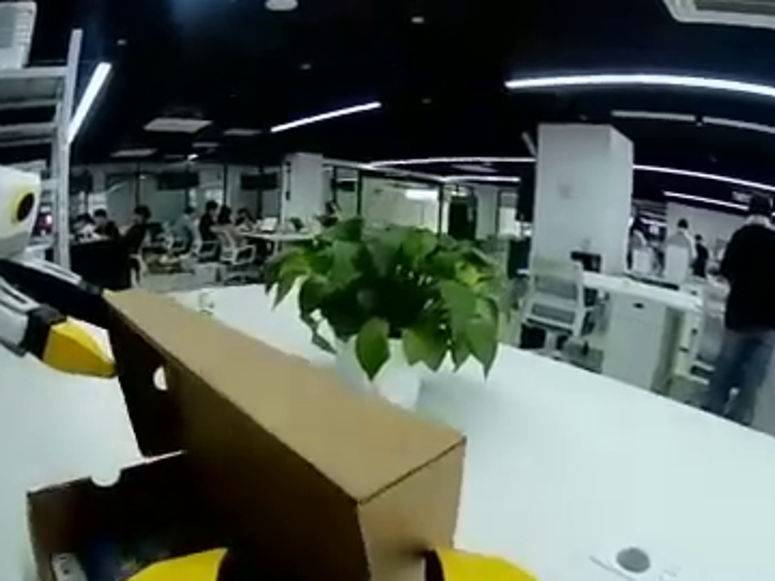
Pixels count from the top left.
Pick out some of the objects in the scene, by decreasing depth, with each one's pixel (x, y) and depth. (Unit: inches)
1. white office chair: [237, 259], 226.0 in
2. white office chair: [679, 254], 155.9 in
3. white office chair: [556, 298], 117.0 in
4. white office chair: [709, 326], 79.6 in
5. green potted plant: [395, 304], 24.3 in

